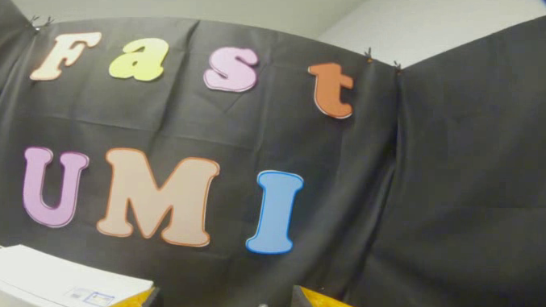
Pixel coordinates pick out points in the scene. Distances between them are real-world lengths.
Q1. Straight-line distance, pixel (294, 9) to pixel (258, 18)? A rough figure will do. Don't use digits.
A1. Thirty-two centimetres.

Q2. What depth does the camera see pixel (77, 261) at? A rough figure will do. Don't use digits.
A2. Sixty-one centimetres.

Q3. Tell me the distance between the camera and pixel (209, 124). A rough figure will do. Don't use digits.
A3. Eighty-seven centimetres.

